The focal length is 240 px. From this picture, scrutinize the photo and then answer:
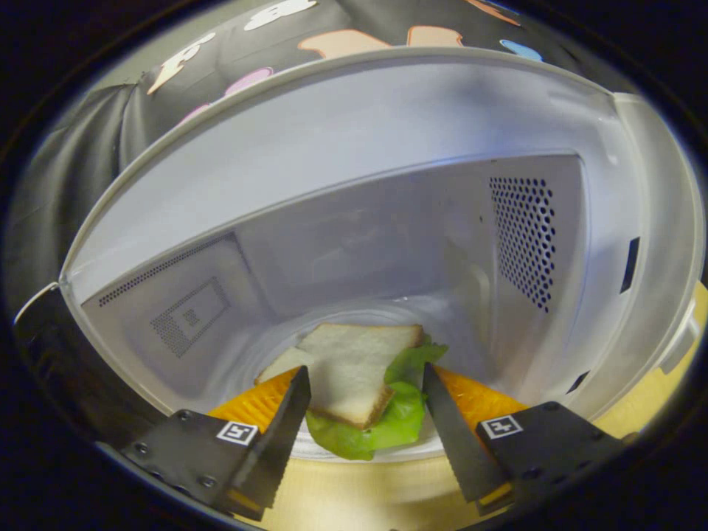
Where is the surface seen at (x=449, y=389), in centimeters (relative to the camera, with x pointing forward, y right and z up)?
(10.2, 5.0, -7.5)

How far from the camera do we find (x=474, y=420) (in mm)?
72

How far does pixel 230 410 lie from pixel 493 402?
13.0 centimetres

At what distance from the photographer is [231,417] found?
7.6 centimetres

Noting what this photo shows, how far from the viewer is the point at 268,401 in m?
0.097

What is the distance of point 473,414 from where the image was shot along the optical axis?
75 mm

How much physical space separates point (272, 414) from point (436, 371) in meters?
0.098

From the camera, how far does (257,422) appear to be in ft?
0.253

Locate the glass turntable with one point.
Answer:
(251, 354)

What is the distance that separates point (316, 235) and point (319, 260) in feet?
0.140

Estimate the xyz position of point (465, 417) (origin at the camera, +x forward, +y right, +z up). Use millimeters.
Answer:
(74, 48, -76)

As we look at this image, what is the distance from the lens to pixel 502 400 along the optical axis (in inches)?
3.24

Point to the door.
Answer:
(60, 354)

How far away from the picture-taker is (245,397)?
0.318 feet

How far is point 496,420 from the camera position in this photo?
0.062 m
